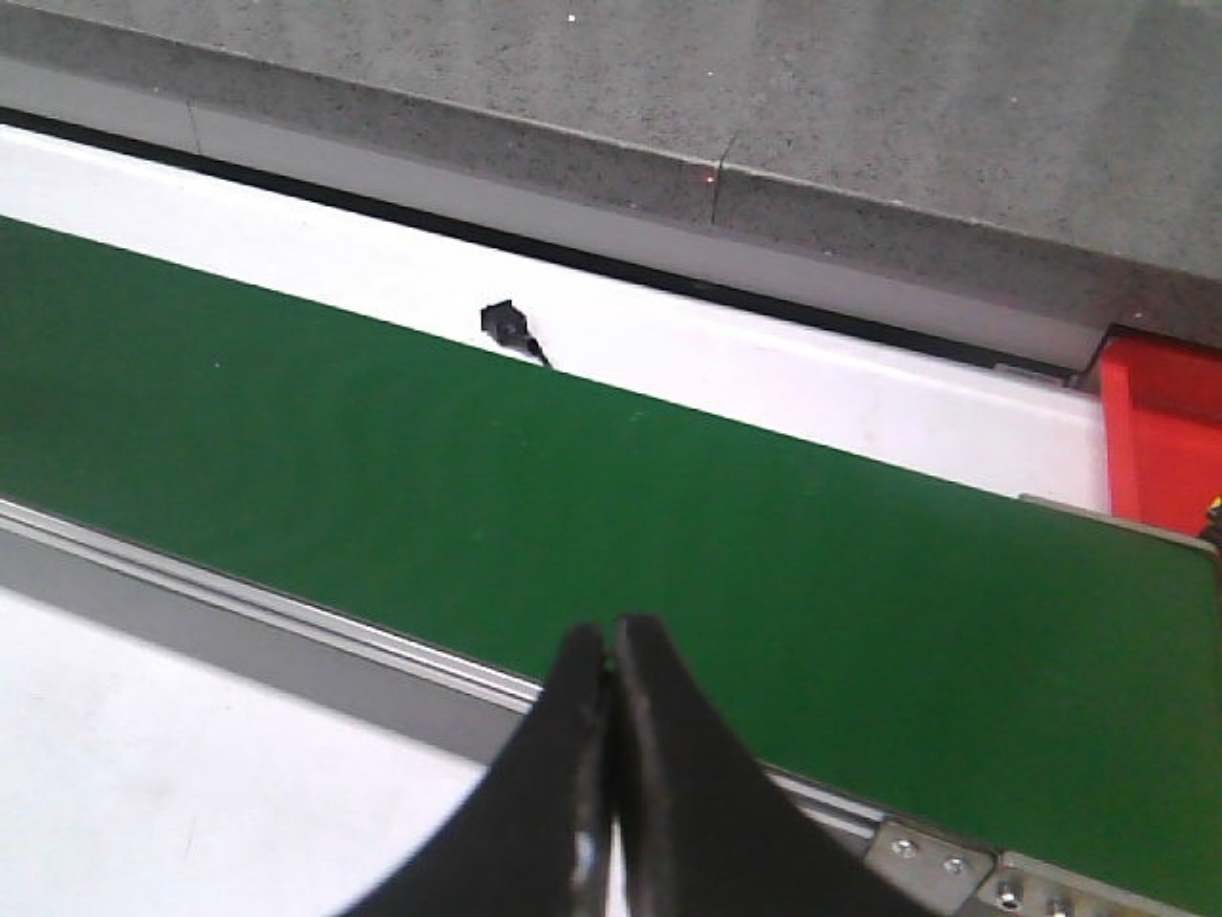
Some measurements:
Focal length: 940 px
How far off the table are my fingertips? about 24.0 centimetres
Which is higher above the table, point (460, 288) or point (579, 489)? point (579, 489)
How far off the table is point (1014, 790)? about 6.8 centimetres
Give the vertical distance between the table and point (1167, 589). about 6.7 centimetres
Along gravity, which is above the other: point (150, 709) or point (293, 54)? point (293, 54)
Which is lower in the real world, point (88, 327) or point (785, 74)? point (88, 327)
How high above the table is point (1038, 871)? about 6.8 centimetres
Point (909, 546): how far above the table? about 6.9 centimetres
